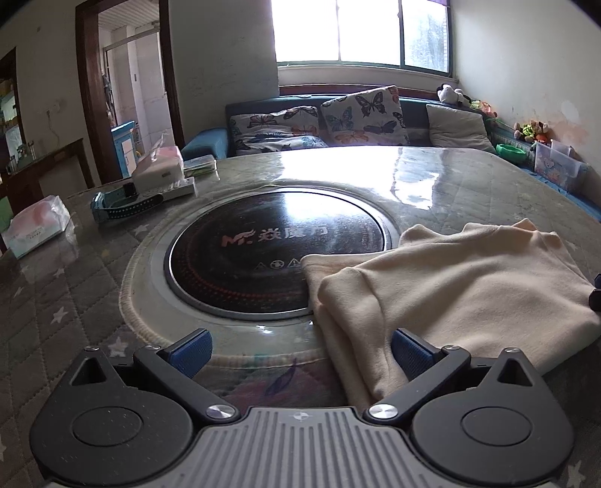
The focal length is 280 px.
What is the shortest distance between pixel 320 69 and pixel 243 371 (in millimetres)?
2819

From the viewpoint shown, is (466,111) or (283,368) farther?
(466,111)

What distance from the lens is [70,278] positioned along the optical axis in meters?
0.25

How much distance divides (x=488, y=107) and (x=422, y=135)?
3.002ft

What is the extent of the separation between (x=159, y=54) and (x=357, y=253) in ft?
15.03

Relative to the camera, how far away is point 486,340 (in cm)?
13.7

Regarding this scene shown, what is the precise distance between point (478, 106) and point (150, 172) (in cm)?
280.8

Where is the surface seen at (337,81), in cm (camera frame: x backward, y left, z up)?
(-227.5, -33.6, 177.9)

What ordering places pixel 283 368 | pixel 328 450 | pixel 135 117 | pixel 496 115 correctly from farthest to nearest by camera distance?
pixel 135 117 → pixel 496 115 → pixel 283 368 → pixel 328 450

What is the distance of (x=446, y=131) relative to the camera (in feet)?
6.07

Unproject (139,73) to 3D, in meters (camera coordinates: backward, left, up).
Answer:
(-2.940, 2.470, 2.917)

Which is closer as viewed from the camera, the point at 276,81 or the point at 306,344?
the point at 306,344

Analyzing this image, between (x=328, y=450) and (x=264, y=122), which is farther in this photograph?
(x=264, y=122)

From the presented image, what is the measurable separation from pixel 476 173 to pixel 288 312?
0.47 m

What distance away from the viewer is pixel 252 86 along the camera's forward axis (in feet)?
5.74

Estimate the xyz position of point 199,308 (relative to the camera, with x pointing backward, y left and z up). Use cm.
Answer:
(-21.3, 8.3, -3.5)

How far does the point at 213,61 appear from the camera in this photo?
1573 millimetres

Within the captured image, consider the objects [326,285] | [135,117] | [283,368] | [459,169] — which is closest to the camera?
[283,368]

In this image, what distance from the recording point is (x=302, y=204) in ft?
1.16

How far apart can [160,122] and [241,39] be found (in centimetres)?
265.5

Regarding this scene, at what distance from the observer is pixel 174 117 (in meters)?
1.76

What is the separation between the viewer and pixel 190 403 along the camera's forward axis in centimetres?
6.2

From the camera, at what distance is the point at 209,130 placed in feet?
5.54
